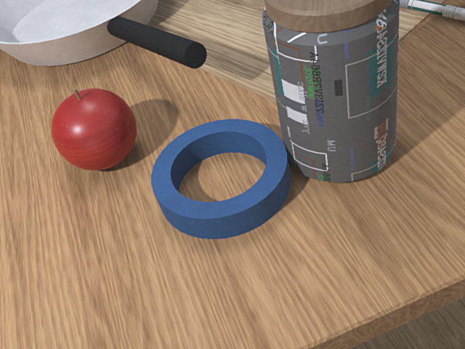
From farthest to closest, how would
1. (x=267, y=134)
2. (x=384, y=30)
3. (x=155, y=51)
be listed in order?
(x=155, y=51)
(x=267, y=134)
(x=384, y=30)

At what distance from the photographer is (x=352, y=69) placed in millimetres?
334

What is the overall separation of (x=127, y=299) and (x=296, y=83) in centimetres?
18.8

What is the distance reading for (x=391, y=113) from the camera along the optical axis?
380 mm

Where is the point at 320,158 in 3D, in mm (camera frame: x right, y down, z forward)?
(63, -12, 392)

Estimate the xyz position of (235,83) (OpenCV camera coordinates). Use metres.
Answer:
(0.002, -0.088, 0.526)

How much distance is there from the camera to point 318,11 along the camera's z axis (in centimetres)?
31.2

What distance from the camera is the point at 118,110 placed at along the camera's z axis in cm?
44.4

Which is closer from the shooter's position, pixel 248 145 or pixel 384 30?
pixel 384 30

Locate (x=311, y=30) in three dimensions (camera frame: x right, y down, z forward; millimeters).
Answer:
(47, -85, 321)

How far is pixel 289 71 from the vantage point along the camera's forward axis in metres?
0.35

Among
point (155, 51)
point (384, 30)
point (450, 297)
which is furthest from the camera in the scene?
point (155, 51)

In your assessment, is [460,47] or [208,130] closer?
[208,130]

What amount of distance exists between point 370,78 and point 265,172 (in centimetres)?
10.5

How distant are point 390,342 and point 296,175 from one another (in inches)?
34.02

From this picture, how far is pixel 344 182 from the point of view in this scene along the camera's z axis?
413mm

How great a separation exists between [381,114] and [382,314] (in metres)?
0.13

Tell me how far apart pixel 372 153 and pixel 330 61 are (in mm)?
91

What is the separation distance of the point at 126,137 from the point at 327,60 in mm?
193

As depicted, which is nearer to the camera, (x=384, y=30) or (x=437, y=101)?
(x=384, y=30)

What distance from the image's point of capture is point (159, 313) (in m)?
0.36

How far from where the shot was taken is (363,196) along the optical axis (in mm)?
399

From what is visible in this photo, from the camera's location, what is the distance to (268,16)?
35.0cm
